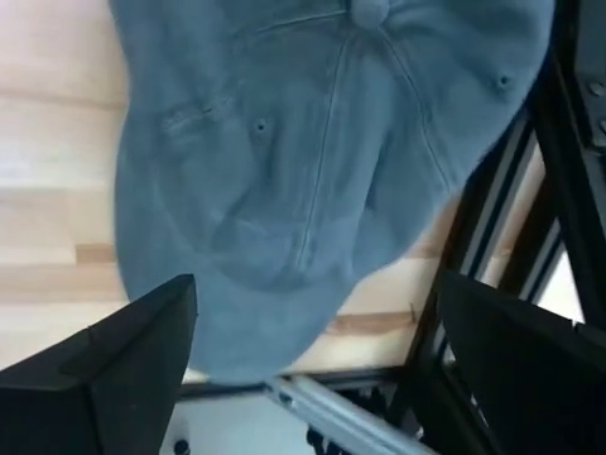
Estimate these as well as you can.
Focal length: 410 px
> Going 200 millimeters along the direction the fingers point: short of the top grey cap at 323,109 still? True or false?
False.
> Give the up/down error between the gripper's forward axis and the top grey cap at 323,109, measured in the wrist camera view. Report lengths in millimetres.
Shift 39 millimeters up to line up.
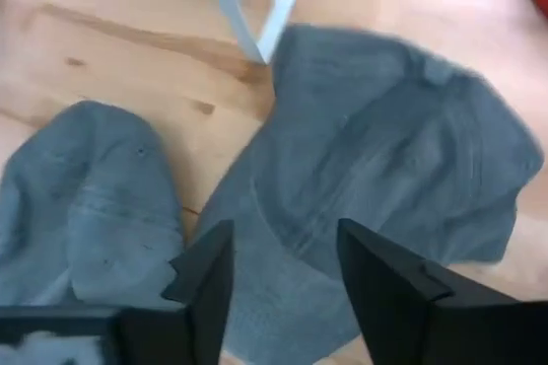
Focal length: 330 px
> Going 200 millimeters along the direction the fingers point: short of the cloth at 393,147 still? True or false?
False.
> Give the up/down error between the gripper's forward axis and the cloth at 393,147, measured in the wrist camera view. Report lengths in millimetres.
Shift 8 millimeters up to line up.
